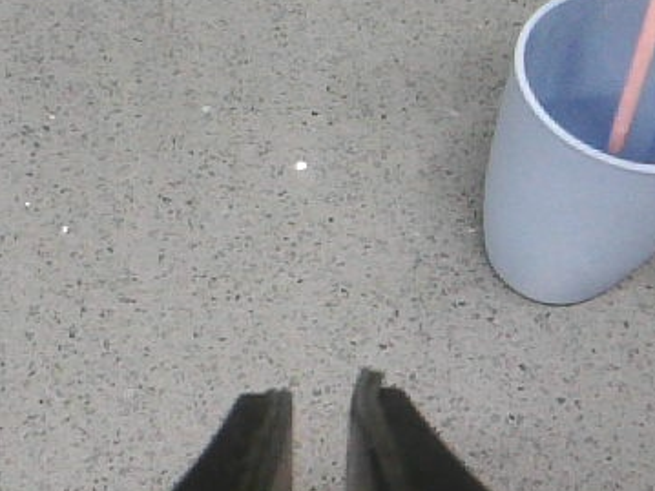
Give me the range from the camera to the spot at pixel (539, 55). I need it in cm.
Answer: Somewhere near 30.3 cm.
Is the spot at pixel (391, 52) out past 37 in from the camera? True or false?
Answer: False
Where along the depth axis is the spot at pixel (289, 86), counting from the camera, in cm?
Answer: Somewhere near 41.0 cm.
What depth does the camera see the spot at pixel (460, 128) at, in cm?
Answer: Close to 40.2 cm.
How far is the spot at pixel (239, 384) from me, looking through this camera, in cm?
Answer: Around 32.9 cm.
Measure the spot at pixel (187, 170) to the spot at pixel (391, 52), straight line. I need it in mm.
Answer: Approximately 118 mm.
